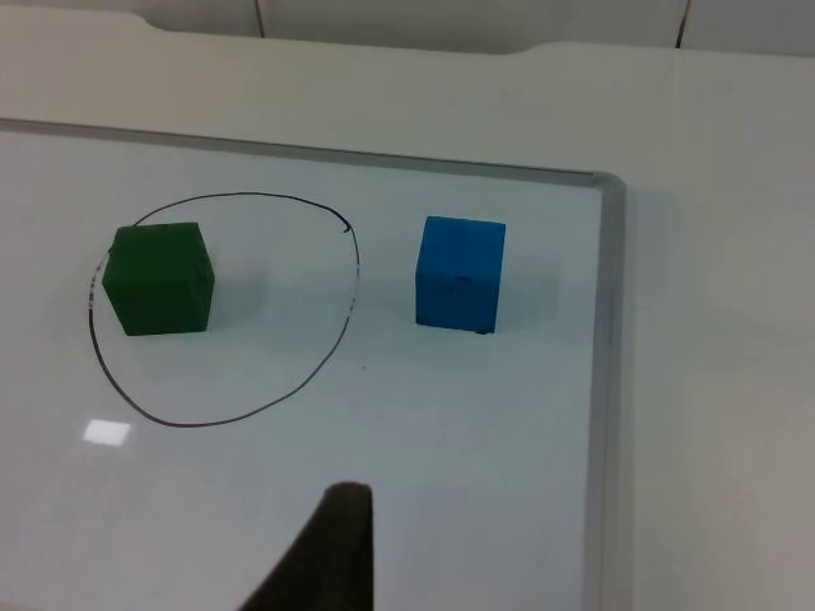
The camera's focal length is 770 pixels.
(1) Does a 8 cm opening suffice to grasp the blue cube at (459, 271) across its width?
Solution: Yes
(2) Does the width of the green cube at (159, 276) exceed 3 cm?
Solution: Yes
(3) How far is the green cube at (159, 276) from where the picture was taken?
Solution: The green cube at (159, 276) sits about 44.8 cm away.
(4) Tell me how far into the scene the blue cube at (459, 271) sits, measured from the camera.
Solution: Roughly 43.9 cm from the viewpoint.
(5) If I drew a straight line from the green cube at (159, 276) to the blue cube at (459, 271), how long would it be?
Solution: About 17.2 cm.
